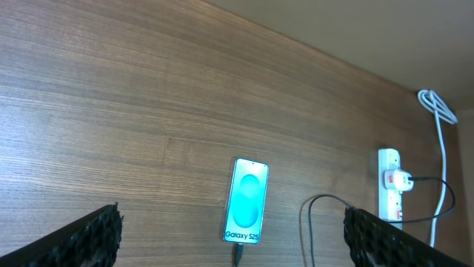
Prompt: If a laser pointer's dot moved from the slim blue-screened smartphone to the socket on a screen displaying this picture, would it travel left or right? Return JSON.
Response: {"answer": "right"}

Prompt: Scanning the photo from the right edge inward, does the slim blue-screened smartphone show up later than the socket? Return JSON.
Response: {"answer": "yes"}

